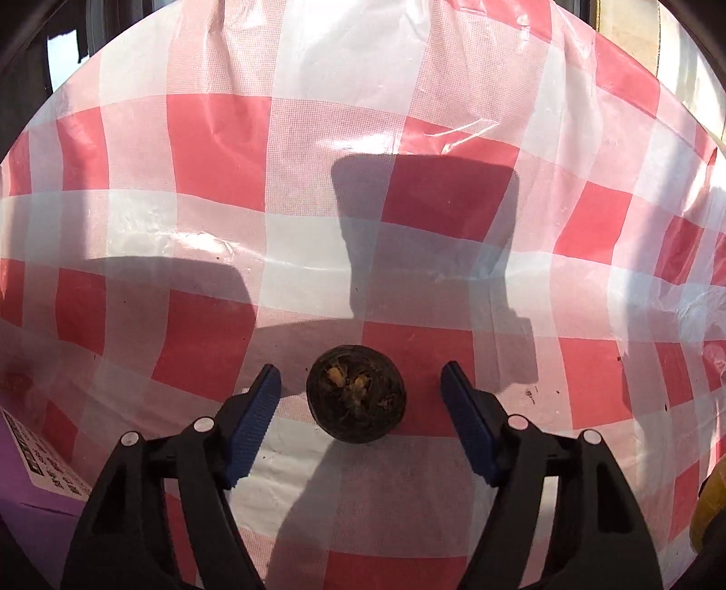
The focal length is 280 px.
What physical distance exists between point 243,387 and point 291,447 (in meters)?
0.037

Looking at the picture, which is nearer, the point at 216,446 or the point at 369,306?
the point at 216,446

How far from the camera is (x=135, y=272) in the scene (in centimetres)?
12.8

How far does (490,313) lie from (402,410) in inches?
3.01

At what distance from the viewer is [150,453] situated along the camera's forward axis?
5.8 cm

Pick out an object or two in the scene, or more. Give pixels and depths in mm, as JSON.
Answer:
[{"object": "dark round fruit", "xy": [356, 393], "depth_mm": 97}]

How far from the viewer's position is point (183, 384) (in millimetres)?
119

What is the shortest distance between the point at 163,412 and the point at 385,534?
0.121 m

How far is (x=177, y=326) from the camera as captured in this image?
0.134 meters

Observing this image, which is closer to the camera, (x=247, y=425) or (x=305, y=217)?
(x=247, y=425)

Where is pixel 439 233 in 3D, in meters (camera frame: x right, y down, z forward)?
(0.039, -0.032, 0.134)

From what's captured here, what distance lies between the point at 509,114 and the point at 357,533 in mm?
183

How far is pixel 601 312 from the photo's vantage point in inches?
5.42

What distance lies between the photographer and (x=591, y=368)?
0.391 feet

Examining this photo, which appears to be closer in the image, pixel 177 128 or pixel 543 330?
pixel 177 128

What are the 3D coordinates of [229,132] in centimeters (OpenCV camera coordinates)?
(-5.6, -7.1, 9.5)

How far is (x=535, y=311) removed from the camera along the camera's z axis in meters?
0.142

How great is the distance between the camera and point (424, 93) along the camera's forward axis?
0.086 meters
